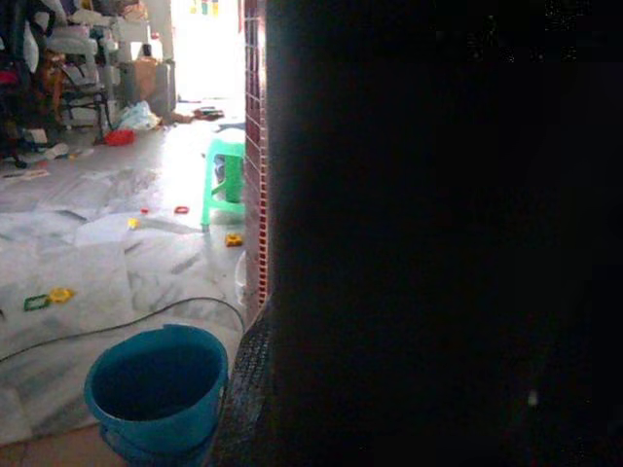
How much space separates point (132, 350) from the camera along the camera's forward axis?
0.855 metres

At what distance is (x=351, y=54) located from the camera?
0.163 ft

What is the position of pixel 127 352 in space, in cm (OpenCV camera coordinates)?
(-39.2, 26.1, 84.5)

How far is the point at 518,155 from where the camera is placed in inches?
2.03

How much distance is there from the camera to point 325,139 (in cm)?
5.1

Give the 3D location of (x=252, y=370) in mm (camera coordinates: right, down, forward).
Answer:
(-10, 24, 68)

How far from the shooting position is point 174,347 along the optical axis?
0.893 meters

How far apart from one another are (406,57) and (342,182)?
0.017 m

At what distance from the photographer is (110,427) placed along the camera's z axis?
0.692 meters

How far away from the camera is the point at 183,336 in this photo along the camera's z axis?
891 millimetres

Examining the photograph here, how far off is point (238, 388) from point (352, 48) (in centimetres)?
5.7

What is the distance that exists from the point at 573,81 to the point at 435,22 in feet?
0.061

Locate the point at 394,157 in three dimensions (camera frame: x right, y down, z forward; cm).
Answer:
(1.1, -0.9, 5.1)

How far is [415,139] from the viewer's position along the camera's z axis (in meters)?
0.051

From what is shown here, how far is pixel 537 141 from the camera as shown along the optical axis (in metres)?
0.051
